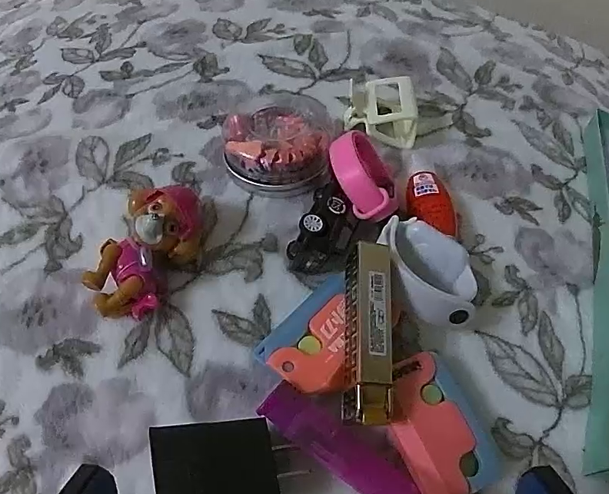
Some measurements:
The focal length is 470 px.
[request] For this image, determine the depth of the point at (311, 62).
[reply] 380 millimetres
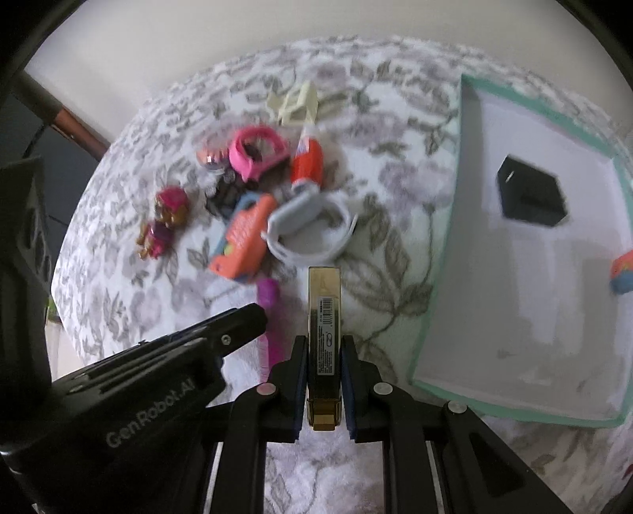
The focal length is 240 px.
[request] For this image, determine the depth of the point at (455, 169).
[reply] 162 millimetres
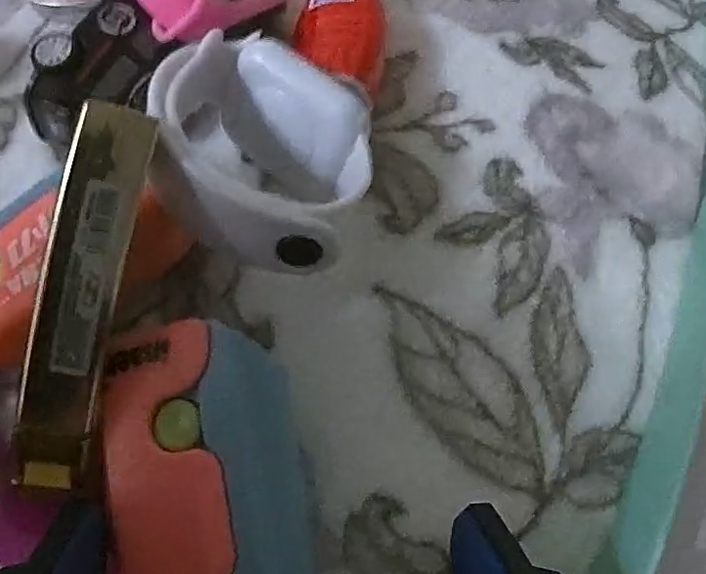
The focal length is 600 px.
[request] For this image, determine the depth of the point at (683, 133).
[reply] 175 millimetres
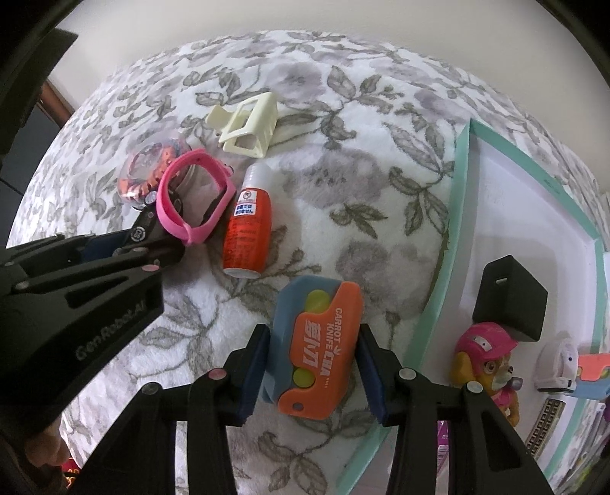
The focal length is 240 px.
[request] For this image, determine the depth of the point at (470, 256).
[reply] 133 millimetres
